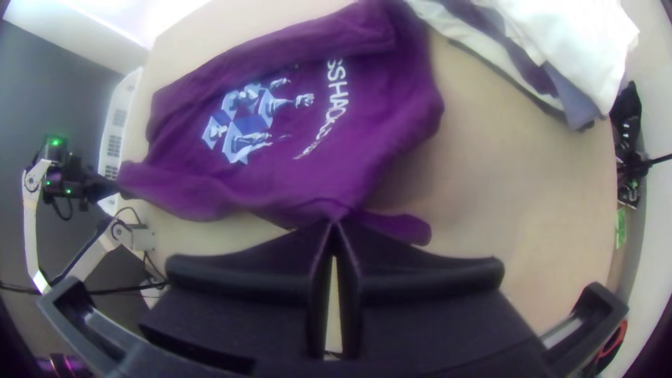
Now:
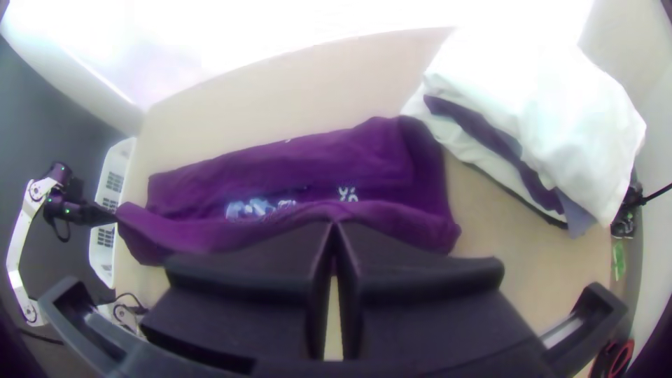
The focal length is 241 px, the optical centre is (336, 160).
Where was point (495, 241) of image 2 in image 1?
[487, 119]
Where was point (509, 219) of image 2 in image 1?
[501, 99]
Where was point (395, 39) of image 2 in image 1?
out of view
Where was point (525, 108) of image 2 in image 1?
out of view
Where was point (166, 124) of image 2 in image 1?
[171, 47]
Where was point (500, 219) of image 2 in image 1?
[491, 97]
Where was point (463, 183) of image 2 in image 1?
[449, 60]
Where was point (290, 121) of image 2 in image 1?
[285, 17]
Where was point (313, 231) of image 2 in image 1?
on the gripper
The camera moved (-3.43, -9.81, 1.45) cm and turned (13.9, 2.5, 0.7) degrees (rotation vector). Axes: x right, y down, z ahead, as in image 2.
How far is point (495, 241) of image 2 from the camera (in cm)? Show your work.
In image 1: (487, 119)
Lens distortion: too large to triangulate
Depth by eye ≈ 25.6 cm
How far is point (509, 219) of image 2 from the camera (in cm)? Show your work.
In image 1: (501, 99)
Lens distortion: too large to triangulate
Depth by eye ≈ 25.9 cm
